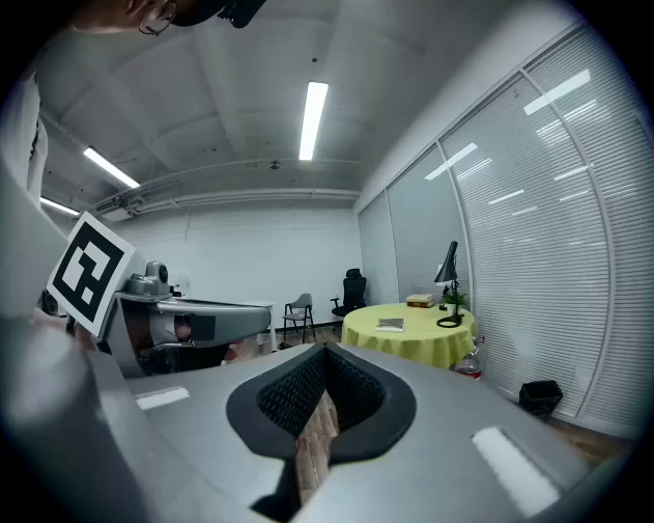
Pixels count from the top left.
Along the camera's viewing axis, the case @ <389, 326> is 89.0 cm out.
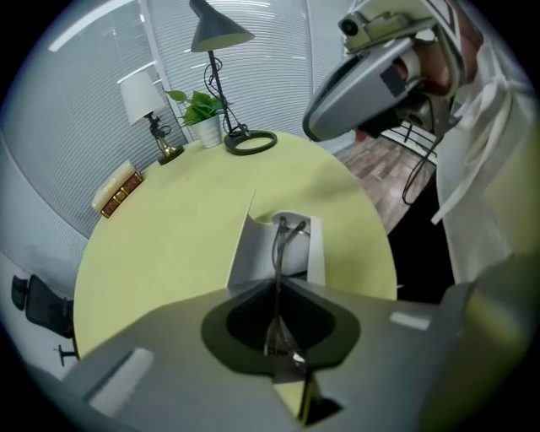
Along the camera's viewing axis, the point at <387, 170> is 132.9 cm out.
